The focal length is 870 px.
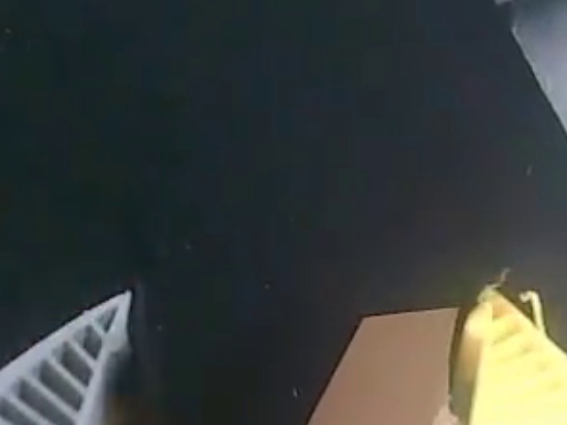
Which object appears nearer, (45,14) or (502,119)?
(45,14)

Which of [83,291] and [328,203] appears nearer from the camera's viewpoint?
[83,291]

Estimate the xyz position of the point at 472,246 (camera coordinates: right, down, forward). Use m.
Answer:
(0.074, 0.013, 0.344)

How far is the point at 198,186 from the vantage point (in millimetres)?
259

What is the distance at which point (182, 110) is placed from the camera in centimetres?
26.0

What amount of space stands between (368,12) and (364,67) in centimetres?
2.3

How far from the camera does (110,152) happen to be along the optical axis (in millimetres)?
240

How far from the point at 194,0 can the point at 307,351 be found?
116 mm

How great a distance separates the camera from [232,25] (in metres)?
0.279

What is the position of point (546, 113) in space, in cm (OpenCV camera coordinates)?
(11.9, -4.5, 39.9)

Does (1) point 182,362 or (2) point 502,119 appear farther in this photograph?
(2) point 502,119

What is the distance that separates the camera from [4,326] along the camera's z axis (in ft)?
0.696

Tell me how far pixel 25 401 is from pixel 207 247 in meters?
0.155

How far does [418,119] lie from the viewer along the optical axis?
337 mm

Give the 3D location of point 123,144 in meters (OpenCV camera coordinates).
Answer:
(-0.045, -0.019, 0.244)

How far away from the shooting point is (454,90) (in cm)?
35.6

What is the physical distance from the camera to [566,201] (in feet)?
1.302

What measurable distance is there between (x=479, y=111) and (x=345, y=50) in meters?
0.080

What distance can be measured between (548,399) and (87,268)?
14.9 centimetres

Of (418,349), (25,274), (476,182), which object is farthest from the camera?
(476,182)

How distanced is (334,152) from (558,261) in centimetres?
13.6

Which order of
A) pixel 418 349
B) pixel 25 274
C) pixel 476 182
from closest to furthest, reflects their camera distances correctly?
pixel 25 274 → pixel 418 349 → pixel 476 182

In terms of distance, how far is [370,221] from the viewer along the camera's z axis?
0.308 metres
